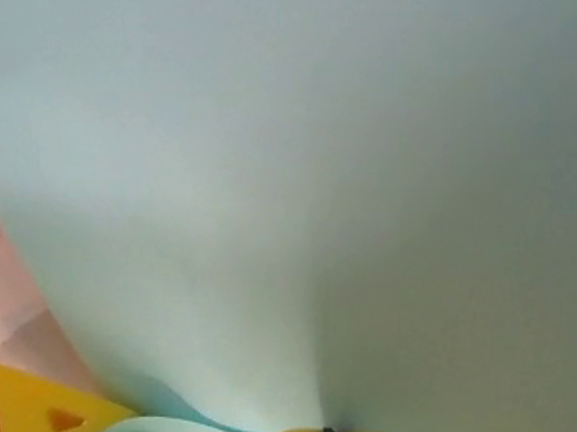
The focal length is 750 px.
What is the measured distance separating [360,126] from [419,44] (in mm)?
11

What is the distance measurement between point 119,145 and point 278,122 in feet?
0.107

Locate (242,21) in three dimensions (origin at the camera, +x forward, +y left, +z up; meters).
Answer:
(0.074, 0.004, 0.019)

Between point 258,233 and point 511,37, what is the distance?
4.2 centimetres

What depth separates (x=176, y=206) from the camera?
0.098 metres

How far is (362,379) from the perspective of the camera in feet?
0.279

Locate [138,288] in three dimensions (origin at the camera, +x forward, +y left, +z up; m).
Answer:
(0.116, 0.023, -0.011)

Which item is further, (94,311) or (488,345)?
(94,311)

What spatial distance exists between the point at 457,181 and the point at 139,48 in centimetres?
4.4

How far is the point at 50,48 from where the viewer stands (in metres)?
0.102

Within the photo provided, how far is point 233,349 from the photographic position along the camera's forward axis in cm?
10.3

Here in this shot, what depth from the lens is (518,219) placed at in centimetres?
6.0

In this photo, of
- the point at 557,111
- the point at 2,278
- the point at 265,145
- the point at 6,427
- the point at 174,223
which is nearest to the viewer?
the point at 557,111

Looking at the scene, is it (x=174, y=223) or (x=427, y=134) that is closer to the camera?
(x=427, y=134)

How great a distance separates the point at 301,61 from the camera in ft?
0.230

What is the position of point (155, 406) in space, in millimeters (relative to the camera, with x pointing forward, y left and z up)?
(132, 23, -33)

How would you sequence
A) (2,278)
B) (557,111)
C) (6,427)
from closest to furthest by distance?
(557,111), (6,427), (2,278)

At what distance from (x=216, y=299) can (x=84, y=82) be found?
34mm

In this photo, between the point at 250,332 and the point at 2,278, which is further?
the point at 2,278

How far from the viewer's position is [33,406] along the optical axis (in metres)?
0.125

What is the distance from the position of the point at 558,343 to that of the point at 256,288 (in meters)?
0.040

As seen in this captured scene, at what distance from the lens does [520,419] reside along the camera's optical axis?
2.76 inches

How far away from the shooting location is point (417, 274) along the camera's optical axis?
0.234ft
